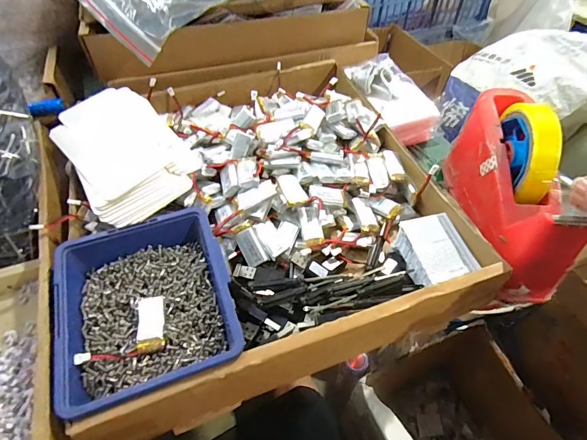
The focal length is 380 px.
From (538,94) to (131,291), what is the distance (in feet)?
3.552

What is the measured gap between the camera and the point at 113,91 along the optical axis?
44.9 cm

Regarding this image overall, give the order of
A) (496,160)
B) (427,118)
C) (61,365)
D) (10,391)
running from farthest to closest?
(427,118) > (496,160) > (10,391) > (61,365)

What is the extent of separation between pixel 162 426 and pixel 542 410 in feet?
2.172

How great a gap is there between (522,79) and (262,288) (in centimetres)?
100.2

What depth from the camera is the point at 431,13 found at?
1.387 metres

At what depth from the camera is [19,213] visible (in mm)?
350

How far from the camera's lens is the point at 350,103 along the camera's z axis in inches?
17.25

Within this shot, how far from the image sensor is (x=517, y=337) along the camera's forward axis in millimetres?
735

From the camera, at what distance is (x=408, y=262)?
35.3 centimetres

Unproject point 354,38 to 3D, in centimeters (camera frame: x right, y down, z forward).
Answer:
(9.1, -26.9, 55.3)

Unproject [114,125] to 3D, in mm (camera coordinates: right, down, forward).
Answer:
(-190, -101, 412)

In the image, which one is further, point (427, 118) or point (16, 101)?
point (427, 118)

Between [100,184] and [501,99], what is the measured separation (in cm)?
40.4

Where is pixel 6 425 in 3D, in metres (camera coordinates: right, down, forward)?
(-0.206, 0.148, 0.281)

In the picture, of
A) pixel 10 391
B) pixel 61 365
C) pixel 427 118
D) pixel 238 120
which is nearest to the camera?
pixel 61 365

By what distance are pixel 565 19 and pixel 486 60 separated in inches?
18.98

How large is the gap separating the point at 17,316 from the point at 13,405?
8.3 cm

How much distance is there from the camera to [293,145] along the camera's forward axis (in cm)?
39.6

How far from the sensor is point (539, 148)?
1.015 feet

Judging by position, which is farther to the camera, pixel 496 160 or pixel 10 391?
pixel 496 160

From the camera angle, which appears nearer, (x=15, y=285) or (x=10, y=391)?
(x=10, y=391)

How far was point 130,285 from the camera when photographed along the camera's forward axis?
12.73 inches
